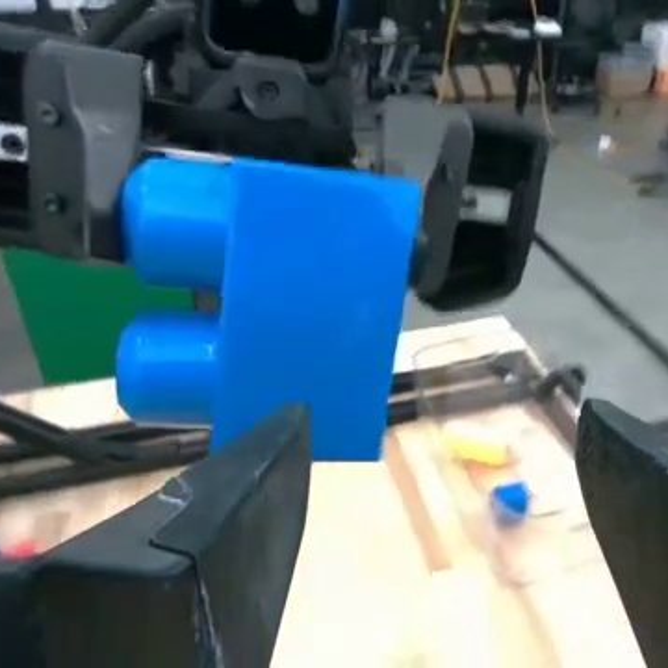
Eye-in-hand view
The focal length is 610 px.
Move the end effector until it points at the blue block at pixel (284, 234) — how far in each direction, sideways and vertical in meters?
left 0.033 m, then up 0.031 m

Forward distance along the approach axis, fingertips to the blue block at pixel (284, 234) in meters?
0.021 m

